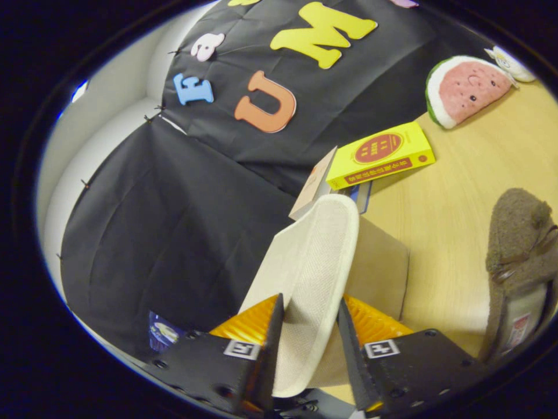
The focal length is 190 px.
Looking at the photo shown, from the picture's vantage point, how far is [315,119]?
697 millimetres

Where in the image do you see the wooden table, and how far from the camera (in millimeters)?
(450, 222), 182 millimeters

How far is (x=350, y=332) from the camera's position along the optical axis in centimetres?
7.4

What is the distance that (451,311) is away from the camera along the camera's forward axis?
10.9cm

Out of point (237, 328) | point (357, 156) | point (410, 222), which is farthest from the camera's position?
point (357, 156)

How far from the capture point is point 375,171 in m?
0.358

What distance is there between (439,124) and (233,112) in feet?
3.095

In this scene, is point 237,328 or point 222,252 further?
point 222,252

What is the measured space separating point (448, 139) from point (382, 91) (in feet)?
1.245

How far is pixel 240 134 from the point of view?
0.968 meters

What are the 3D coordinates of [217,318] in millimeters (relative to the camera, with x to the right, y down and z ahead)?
(-388, 680, 840)

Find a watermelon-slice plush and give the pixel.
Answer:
(465, 87)

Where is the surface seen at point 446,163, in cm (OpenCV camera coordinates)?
(30.1, -10.3, 23.1)

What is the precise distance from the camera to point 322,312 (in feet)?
0.345

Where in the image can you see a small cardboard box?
(314, 186)

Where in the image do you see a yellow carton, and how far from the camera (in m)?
(380,154), 0.354 m

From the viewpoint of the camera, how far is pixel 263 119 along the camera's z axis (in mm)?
825

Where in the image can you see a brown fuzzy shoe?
(520, 250)

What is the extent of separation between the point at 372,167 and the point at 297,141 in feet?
1.851

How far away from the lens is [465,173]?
7.12 inches

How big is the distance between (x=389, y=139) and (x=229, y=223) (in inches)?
34.24

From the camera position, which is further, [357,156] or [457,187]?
[357,156]

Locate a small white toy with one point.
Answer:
[511, 64]
